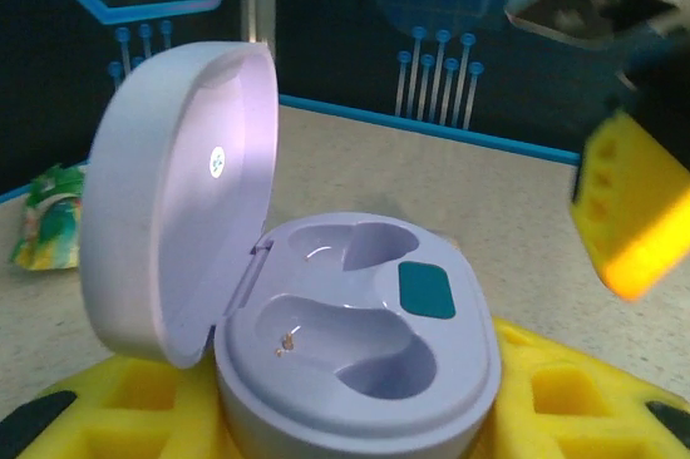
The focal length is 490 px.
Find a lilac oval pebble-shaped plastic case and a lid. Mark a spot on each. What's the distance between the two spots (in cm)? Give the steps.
Lilac oval pebble-shaped plastic case: at (346, 325), depth ≈ 7.1 cm
Lid: at (193, 230), depth ≈ 7.7 cm
Gap across the image ≈ 2.8 cm
Depth gap = 7.7 - 7.1 = 0.6 cm
Total distance = √(gap across the image² + depth gap²) = √(2.8² + 0.6²) = 2.9 cm
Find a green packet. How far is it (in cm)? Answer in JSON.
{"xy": [45, 246], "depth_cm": 35.1}
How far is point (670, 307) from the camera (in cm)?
37.9
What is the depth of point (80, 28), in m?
0.54
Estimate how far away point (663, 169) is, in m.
0.18
